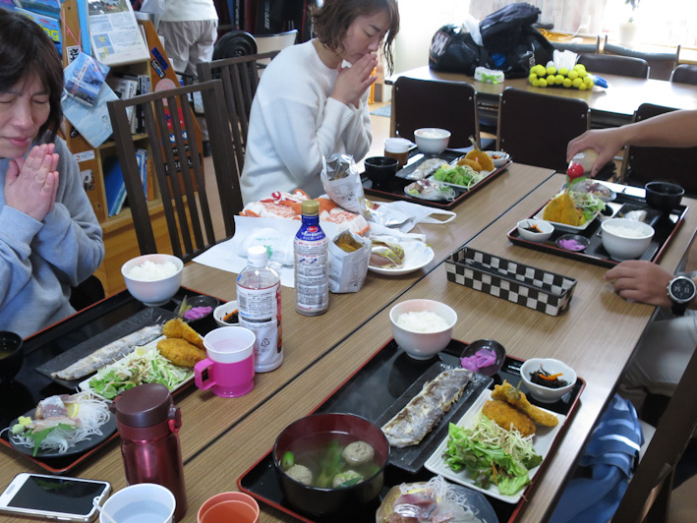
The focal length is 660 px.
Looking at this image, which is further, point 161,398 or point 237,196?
point 237,196

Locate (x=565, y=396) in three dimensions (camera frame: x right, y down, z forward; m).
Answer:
(0.36, 0.23, 1.09)

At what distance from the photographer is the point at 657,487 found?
1.19 m

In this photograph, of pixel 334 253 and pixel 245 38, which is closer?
pixel 334 253

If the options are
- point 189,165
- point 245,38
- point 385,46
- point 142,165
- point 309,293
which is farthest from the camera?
point 245,38

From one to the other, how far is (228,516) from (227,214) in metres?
1.23

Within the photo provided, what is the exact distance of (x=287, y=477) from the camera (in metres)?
0.85

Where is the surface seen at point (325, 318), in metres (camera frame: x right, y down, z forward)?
(-0.05, 0.12, 1.35)

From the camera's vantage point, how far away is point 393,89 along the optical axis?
3.31 m

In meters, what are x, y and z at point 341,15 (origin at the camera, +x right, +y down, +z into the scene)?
(-0.02, -0.71, 1.93)

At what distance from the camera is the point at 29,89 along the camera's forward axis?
1.33 m

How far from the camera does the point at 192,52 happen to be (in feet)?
14.9

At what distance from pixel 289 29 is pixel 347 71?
3459 millimetres

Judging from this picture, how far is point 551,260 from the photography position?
160 cm

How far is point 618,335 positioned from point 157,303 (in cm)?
94

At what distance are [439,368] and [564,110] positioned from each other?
6.46ft

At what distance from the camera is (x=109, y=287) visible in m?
2.87

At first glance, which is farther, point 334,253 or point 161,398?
point 334,253

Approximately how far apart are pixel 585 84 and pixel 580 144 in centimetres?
155

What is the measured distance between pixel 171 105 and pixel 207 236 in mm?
370

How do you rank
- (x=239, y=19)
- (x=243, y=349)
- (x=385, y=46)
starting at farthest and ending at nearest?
(x=239, y=19)
(x=385, y=46)
(x=243, y=349)

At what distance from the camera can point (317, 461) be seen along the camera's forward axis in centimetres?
92

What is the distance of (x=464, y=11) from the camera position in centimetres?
593
